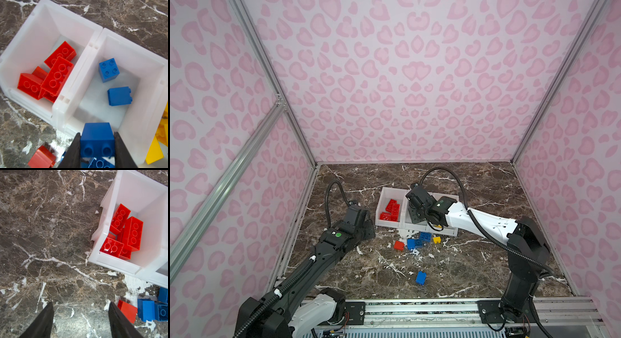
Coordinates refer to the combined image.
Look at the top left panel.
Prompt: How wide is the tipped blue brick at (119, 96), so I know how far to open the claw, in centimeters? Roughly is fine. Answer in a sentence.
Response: The width across the tipped blue brick at (119, 96) works out to 4 cm.

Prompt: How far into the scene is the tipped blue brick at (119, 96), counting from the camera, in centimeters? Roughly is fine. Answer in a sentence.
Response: The tipped blue brick at (119, 96) sits 18 cm from the camera.

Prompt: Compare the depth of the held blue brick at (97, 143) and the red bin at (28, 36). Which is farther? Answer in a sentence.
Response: Of the pair the held blue brick at (97, 143) and the red bin at (28, 36), the one farther out is the red bin.

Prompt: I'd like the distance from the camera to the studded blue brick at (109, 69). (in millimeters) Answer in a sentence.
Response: The distance between the lens and the studded blue brick at (109, 69) is 182 mm.

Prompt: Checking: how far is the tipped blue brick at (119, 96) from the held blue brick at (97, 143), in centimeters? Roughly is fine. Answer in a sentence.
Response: The direct distance between the tipped blue brick at (119, 96) and the held blue brick at (97, 143) works out to 11 cm.

